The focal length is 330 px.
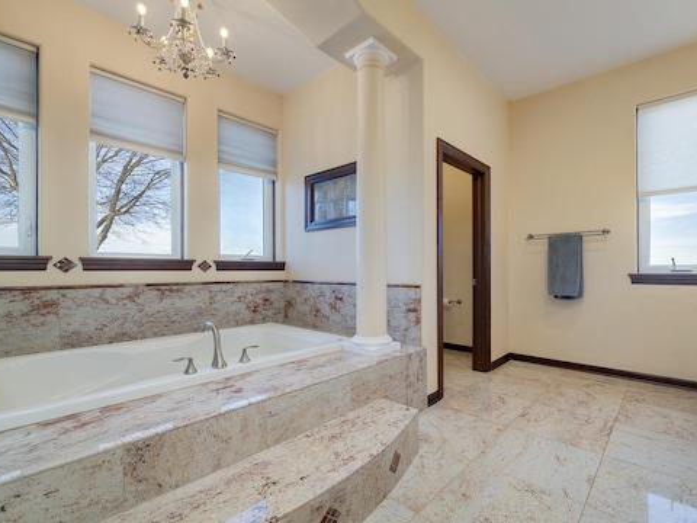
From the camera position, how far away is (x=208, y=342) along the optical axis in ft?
8.78

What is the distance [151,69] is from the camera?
2698 mm

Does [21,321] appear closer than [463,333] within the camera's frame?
Yes

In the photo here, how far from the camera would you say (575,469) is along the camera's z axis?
1.52m

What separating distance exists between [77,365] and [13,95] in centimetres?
169

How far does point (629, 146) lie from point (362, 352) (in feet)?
9.28

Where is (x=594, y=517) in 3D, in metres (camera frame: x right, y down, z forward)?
(0.97, 1.01, 1.23)

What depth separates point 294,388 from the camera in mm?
1533

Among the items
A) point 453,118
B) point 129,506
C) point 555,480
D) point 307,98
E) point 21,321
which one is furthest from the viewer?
point 307,98

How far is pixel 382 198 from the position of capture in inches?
86.9

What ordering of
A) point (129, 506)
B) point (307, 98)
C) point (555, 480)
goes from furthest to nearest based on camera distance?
1. point (307, 98)
2. point (555, 480)
3. point (129, 506)

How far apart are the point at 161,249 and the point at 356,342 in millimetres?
1788

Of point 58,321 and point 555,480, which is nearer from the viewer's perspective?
point 555,480

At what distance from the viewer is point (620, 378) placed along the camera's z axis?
2678mm

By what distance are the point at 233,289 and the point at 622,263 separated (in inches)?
134

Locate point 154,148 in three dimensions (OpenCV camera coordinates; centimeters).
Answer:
(-149, -88, 275)

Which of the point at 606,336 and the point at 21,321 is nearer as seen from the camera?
the point at 21,321

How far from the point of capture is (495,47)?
2553 mm

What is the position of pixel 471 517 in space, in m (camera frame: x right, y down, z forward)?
(0.49, 1.02, 1.29)

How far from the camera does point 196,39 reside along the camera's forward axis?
2.62m

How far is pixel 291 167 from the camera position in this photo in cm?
342

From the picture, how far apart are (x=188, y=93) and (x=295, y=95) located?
0.98 meters

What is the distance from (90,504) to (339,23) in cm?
246
